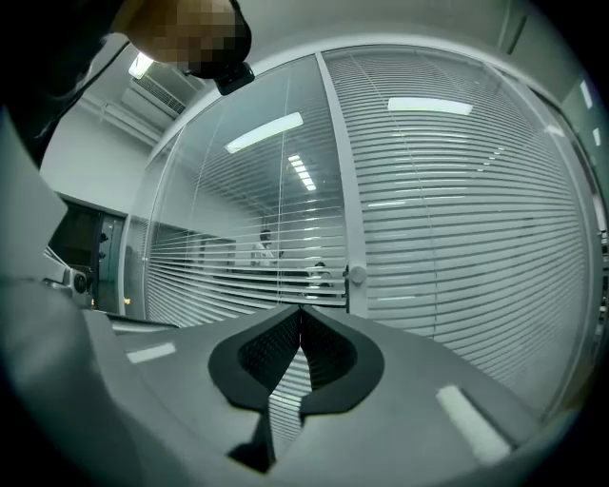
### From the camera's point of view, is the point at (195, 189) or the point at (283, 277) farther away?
The point at (195, 189) is more distant.

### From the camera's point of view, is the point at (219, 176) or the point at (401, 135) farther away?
The point at (219, 176) is more distant.

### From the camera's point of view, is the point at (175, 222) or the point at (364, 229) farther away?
The point at (175, 222) is more distant.

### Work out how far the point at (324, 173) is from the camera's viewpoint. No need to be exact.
Roughly 36 cm from the viewpoint.

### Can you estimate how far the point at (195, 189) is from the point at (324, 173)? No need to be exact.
It's about 61 cm.

